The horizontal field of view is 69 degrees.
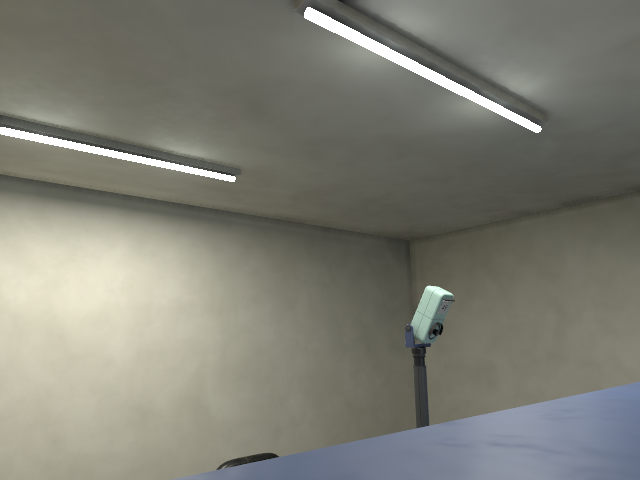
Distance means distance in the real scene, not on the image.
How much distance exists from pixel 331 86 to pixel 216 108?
45.5 centimetres

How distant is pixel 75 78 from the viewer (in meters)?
1.543

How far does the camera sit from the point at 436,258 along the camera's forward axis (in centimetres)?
408.5

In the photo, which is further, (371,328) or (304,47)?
(371,328)

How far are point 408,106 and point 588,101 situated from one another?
2.226 feet

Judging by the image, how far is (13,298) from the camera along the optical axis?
2.364m

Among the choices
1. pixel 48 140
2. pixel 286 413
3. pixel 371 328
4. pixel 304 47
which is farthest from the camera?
pixel 371 328

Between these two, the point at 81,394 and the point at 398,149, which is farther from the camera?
the point at 81,394

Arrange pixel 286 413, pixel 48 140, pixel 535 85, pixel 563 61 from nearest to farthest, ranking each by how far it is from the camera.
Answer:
pixel 563 61, pixel 535 85, pixel 48 140, pixel 286 413

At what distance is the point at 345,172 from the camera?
249.0 centimetres

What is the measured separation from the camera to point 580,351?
3.081 meters

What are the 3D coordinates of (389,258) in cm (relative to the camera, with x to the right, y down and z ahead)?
(61.7, 16.4, 414.5)

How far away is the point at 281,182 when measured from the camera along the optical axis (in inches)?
103.69

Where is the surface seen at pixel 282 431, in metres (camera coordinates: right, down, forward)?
(-0.256, 1.310, 3.190)

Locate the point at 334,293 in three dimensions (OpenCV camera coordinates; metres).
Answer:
(0.114, 0.422, 3.683)

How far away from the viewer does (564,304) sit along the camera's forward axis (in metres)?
3.194

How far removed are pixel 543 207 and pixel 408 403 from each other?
1953mm

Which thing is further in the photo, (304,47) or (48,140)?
(48,140)

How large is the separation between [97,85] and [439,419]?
352.1 centimetres

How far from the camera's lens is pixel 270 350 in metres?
3.238

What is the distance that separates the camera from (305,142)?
2.092 meters

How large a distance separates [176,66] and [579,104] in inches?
58.34

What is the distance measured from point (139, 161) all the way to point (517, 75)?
62.65 inches
